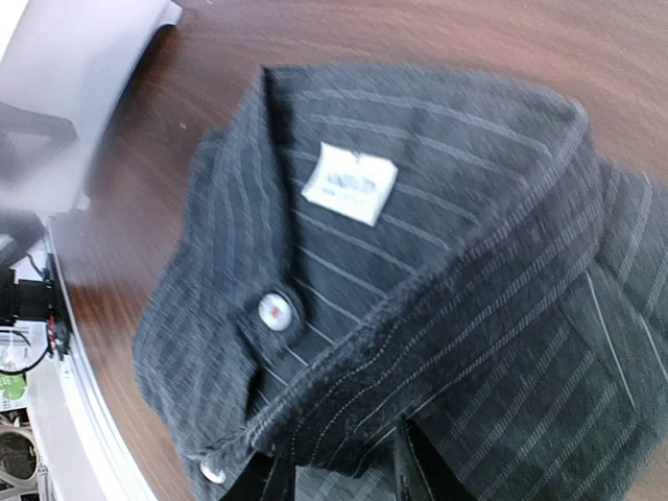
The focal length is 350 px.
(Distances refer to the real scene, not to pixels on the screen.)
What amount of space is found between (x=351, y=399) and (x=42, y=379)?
0.723 meters

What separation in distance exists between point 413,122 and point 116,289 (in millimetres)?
310

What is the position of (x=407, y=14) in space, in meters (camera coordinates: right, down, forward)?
(0.037, -0.125, 0.158)

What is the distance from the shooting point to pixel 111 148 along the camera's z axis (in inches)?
14.01

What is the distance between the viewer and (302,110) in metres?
0.140

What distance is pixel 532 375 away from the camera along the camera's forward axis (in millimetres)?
87

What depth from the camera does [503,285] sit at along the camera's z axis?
0.087 m

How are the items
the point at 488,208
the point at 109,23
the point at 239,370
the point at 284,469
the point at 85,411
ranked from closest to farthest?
the point at 284,469 → the point at 488,208 → the point at 239,370 → the point at 109,23 → the point at 85,411

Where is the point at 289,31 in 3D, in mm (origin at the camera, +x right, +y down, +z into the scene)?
(-33, -145, 205)

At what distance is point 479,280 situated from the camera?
0.086 m

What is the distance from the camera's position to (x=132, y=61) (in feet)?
1.017

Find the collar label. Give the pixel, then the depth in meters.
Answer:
(350, 185), 0.123 meters

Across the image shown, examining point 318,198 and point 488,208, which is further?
point 318,198

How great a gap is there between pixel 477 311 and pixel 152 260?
0.248m

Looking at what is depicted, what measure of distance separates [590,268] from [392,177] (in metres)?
0.068

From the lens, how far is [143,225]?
0.271 m

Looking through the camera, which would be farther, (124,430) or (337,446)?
(124,430)

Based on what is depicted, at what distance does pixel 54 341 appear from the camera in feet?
1.285
